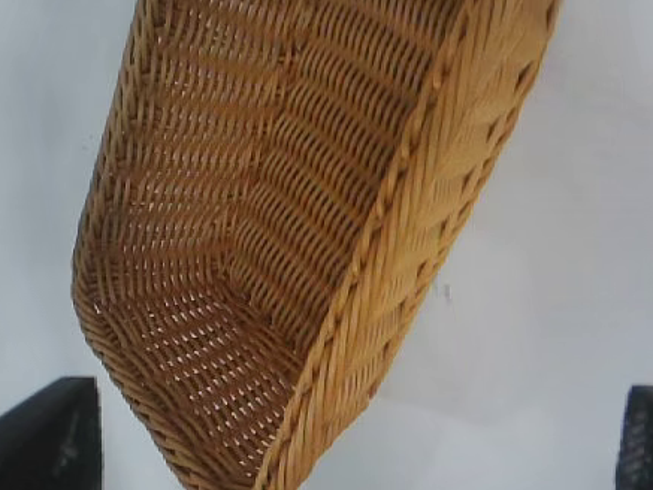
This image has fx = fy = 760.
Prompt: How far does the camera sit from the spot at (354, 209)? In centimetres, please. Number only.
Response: 35.4

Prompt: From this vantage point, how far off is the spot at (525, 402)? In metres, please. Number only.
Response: 0.294

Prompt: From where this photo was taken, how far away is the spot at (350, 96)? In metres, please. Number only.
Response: 0.354

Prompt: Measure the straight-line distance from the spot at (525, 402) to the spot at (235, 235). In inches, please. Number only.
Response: 7.4

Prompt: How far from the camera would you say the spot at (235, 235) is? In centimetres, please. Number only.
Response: 41.6

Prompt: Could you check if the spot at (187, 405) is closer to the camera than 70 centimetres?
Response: Yes

